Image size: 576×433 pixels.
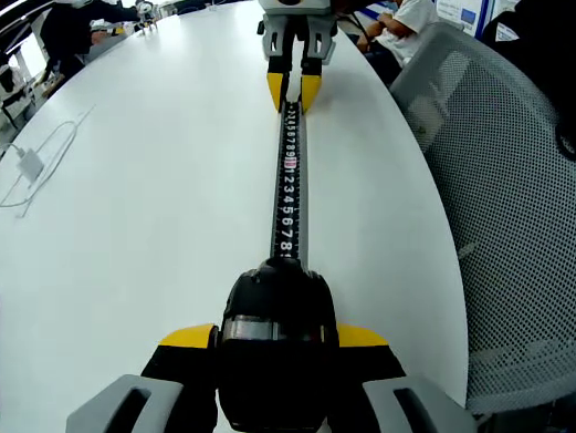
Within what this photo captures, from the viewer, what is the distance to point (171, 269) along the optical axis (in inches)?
6.82

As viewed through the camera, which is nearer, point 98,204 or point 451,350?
point 451,350

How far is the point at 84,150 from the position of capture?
0.876 ft

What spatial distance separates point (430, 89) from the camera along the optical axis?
25.3 cm

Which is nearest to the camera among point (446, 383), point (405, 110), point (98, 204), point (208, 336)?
point (208, 336)

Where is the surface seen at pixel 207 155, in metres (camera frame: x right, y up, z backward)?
(-0.088, 0.067, -0.240)

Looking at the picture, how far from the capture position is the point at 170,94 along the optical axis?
327 mm

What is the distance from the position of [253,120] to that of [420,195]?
0.213 metres

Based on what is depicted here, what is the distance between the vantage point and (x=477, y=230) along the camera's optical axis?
185 mm

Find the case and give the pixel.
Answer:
(276, 331)

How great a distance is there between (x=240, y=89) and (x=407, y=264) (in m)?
0.326

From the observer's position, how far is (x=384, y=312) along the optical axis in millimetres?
158

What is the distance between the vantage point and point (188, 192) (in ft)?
0.701

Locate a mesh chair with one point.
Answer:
(519,227)

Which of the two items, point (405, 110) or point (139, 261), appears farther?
point (405, 110)

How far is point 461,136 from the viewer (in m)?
0.215

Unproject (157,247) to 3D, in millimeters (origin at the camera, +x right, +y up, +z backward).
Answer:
(-115, -27, -183)

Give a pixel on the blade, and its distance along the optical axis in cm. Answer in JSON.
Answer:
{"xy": [289, 176], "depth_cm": 21.2}

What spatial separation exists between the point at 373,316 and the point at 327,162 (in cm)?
15.3

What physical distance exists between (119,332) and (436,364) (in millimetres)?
261
